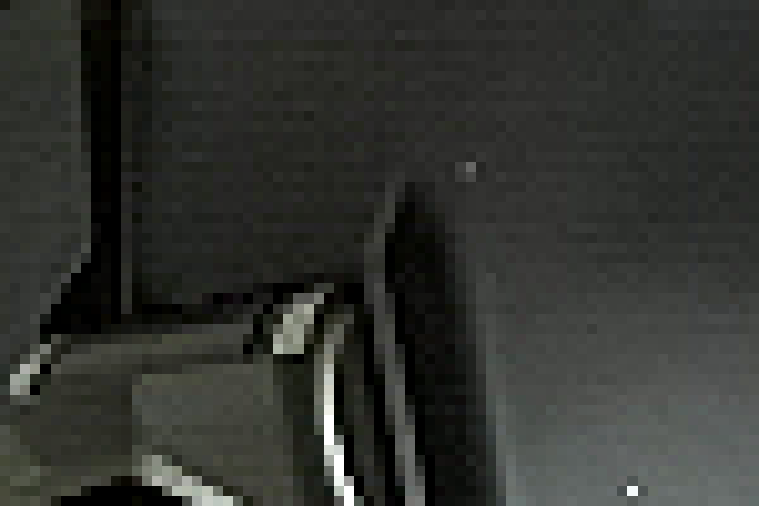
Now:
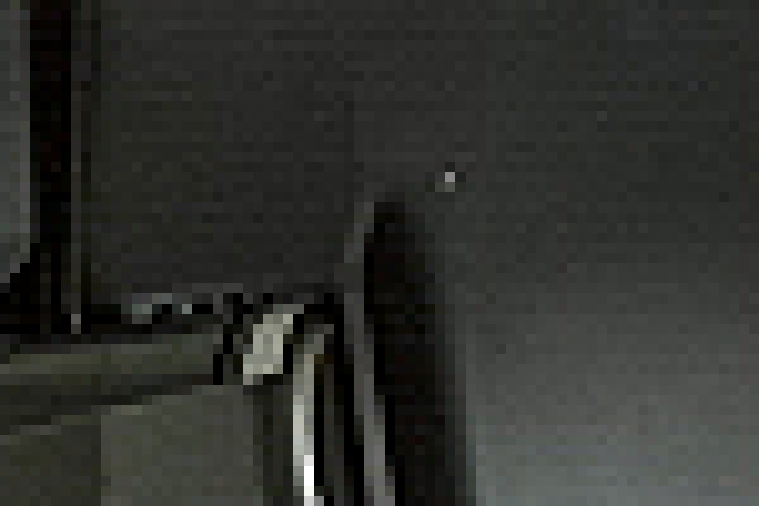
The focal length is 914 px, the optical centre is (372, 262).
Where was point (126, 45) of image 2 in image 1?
[172, 61]
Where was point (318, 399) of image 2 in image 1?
[340, 379]
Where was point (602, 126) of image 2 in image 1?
[610, 113]
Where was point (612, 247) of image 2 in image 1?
[623, 228]
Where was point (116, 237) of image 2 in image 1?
[167, 240]
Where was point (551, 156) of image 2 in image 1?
[563, 144]
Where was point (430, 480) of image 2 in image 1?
[457, 454]
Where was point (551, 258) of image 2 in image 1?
[566, 240]
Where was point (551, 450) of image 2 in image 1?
[571, 422]
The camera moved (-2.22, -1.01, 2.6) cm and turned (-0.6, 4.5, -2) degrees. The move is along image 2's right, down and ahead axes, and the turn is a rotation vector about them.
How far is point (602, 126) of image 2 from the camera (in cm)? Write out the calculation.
Match in image 1: (610, 113)
Lens distortion: small
Corrected for the turn = (610, 113) rotated by (0.6, -4.5, 2) degrees = (540, 113)
Shift in x = 540 - 602 = -62 px
Pixels from centre = 540 - 372 = 168 px
Depth = (focal length · move right - pixels from centre · move ahead) / shift = (914 · (-2.22) - 168 · 2.6) / (-62) = (-2029.08 - 436.8) / (-62) = -2465.88 / (-62) = 39.8 cm
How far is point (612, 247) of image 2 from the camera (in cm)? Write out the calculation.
Match in image 1: (623, 228)
Lens distortion: small
Corrected for the turn = (623, 228) rotated by (0.6, -4.5, 2) degrees = (549, 227)
Shift in x = 549 - 612 = -63 px
Pixels from centre = 549 - 372 = 177 px
Depth = (focal length · move right - pixels from centre · move ahead) / shift = (914 · (-2.22) - 177 · 2.6) / (-63) = (-2029.08 - 460.2) / (-63) = -2489.28 / (-63) = 39.5 cm
